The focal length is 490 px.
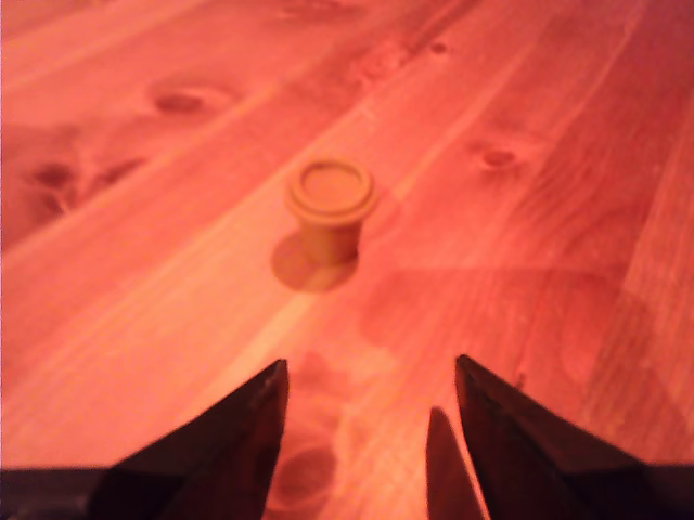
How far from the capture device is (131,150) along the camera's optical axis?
8.35 inches

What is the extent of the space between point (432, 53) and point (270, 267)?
179 millimetres

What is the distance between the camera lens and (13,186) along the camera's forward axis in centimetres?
19.4

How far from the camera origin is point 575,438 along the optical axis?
84 millimetres

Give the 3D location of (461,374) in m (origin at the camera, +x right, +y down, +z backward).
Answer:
(0.027, 0.027, -0.119)

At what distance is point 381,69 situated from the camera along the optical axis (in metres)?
0.267

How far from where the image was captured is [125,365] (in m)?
0.147

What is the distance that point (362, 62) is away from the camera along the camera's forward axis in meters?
0.271

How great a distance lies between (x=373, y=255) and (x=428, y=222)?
0.094ft

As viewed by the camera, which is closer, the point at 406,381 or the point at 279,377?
the point at 279,377

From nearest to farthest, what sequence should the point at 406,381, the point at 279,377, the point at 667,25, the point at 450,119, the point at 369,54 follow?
the point at 279,377 < the point at 406,381 < the point at 450,119 < the point at 369,54 < the point at 667,25

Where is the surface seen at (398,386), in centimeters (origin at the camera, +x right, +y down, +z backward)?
(1.4, 3.7, -14.7)

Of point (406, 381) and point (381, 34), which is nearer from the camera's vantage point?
point (406, 381)

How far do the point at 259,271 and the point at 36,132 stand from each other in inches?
5.12

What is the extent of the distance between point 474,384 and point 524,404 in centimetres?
1.3

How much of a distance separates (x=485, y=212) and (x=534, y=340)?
0.196 feet

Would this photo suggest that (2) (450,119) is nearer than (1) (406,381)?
No

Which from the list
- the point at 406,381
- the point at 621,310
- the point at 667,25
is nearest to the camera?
the point at 406,381

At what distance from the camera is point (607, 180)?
0.214 metres

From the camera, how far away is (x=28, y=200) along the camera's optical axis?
18.9 centimetres

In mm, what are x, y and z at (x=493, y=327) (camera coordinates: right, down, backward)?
(48, 21, -162)

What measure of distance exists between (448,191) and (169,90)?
0.482 feet

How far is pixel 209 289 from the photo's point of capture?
166 mm
